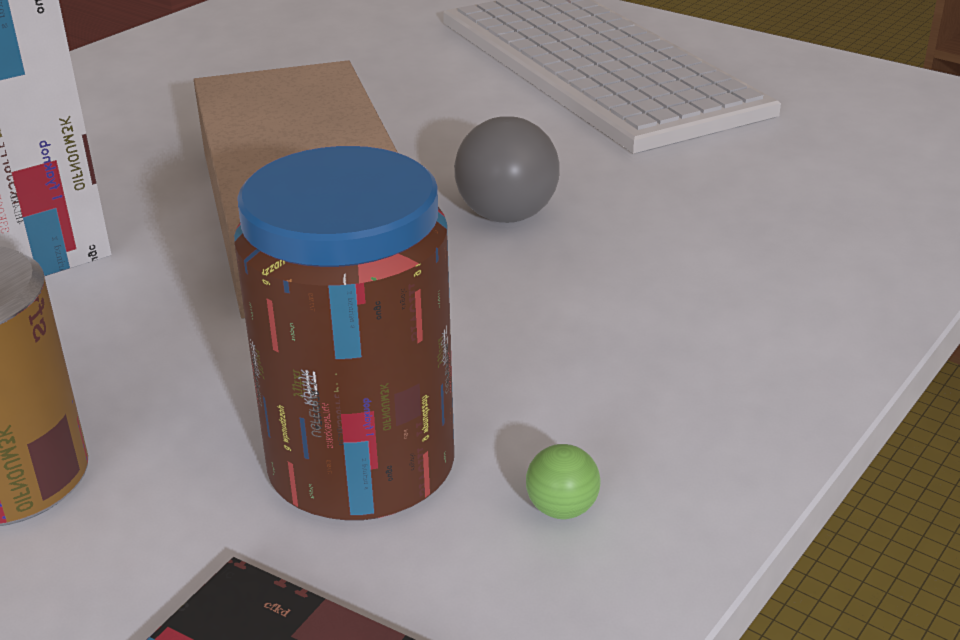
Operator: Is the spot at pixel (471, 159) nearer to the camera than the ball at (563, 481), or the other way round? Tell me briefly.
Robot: Going with the ball at (563, 481).
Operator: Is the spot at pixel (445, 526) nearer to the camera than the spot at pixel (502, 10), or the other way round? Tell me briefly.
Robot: Going with the spot at pixel (445, 526).
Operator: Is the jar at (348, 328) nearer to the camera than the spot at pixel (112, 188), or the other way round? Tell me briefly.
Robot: Going with the jar at (348, 328).
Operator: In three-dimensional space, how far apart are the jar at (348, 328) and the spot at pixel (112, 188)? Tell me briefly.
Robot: About 0.405 m.
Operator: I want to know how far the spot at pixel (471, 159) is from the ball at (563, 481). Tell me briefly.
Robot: Roughly 0.276 m.
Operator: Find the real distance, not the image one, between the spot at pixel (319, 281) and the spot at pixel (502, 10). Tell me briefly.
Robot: 0.645 m
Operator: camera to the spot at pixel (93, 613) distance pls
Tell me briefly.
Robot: Roughly 0.512 m.
